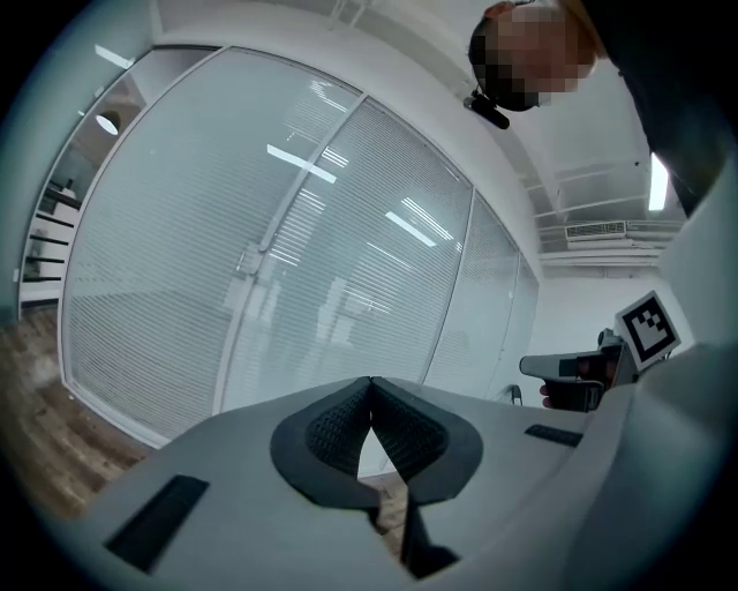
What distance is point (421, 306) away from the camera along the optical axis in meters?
0.96

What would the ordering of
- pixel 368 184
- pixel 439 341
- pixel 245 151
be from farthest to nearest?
pixel 439 341, pixel 368 184, pixel 245 151

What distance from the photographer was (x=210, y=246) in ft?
1.68

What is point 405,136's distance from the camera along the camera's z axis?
2.830ft

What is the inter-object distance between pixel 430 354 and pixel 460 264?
2.063 feet

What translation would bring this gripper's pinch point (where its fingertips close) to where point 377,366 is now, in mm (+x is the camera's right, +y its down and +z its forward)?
(47, 325, 757)

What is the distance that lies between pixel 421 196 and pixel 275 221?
809 mm

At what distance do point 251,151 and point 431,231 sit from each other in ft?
3.30

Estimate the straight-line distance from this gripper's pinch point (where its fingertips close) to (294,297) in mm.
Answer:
642

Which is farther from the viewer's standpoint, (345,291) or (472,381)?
(472,381)

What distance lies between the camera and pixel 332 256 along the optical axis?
0.73 m

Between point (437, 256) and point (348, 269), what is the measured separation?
57.2cm

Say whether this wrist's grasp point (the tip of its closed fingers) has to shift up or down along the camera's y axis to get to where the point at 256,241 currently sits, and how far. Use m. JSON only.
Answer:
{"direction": "up", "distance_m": 0.254}

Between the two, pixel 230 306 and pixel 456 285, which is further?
pixel 456 285

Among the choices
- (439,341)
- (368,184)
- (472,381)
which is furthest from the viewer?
(472,381)

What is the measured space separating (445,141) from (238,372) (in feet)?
6.26

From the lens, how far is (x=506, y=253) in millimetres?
1425

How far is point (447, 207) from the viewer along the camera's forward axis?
1.03 meters

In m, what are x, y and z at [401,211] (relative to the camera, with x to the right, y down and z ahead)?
(0.187, -0.441, 0.875)

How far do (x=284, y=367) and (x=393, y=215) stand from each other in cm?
89.4

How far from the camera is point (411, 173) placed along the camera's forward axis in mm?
891

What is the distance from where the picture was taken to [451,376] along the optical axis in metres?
1.12

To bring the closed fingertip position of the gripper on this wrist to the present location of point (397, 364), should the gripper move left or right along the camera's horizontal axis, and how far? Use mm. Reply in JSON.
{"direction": "right", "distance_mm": 160}

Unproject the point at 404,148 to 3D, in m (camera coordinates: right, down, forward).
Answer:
(0.225, -0.883, 0.863)

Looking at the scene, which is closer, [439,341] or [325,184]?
[325,184]

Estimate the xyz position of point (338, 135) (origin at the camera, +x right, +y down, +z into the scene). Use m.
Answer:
(-0.143, -0.795, 0.690)

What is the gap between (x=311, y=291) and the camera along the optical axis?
704 mm
